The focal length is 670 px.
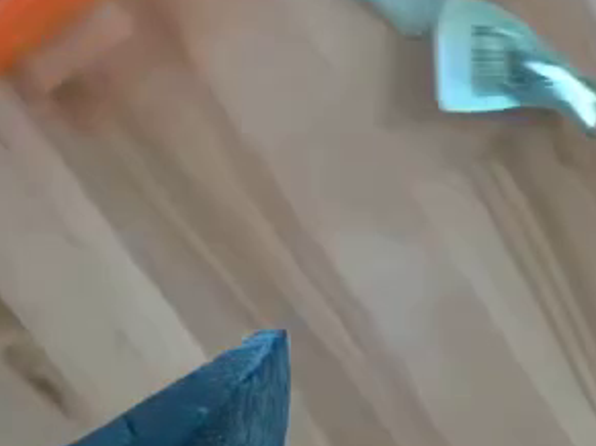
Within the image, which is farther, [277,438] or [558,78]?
[558,78]

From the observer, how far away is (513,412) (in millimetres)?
220

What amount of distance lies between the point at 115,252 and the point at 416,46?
11.7 cm

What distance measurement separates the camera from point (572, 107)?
188 millimetres

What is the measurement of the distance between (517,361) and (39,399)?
0.533ft

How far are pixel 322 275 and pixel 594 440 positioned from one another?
11.3cm

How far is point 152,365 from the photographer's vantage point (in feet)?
0.77

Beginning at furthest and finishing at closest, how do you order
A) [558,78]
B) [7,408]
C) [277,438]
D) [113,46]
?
[7,408] > [113,46] > [558,78] > [277,438]

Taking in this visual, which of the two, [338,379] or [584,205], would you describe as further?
[338,379]

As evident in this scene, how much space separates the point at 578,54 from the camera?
0.651ft

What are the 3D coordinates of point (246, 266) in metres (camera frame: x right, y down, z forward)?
(-0.016, 0.014, 0.224)

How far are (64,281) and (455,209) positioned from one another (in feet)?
0.43

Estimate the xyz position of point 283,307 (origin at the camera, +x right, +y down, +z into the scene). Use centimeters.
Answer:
(-0.4, 2.8, 22.4)

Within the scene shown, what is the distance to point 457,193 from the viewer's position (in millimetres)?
211

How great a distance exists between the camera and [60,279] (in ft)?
0.76

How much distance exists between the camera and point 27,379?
24.0 cm

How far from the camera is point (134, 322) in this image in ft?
0.76

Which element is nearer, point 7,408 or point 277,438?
point 277,438

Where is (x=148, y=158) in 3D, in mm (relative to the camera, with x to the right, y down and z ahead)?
(-46, -20, 222)

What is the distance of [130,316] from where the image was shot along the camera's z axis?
23.2 cm

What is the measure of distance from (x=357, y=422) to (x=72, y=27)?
0.16 metres

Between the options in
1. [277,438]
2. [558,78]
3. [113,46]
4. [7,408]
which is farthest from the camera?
[7,408]

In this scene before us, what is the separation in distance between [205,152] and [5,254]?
74 mm
